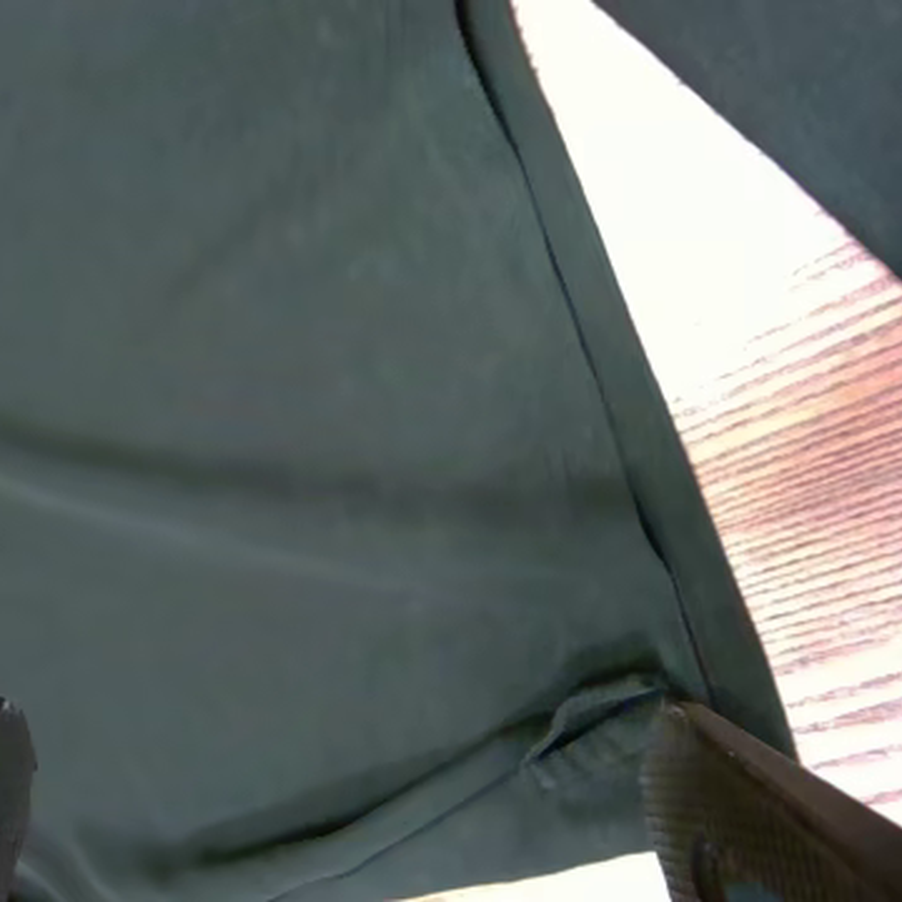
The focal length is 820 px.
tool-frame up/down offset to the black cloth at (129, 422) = 3.7 cm down.
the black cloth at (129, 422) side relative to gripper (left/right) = Left.
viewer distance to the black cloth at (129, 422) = 27.9 cm.
